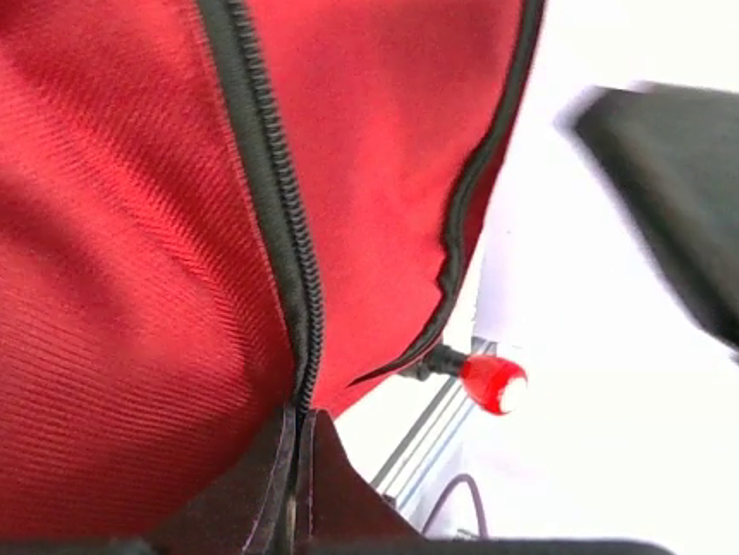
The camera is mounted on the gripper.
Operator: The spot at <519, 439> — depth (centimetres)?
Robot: Its depth is about 70.6 centimetres.
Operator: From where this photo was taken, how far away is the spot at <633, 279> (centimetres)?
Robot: The camera is 56.3 centimetres from the spot at <633, 279>.
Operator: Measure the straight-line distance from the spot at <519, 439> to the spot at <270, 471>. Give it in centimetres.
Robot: Looks like 64.5 centimetres.
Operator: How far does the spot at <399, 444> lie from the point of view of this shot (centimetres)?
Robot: Approximately 52.4 centimetres.
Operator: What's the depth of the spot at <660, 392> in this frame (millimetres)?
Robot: Approximately 602 millimetres.
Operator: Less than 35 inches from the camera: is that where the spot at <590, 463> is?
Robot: Yes.
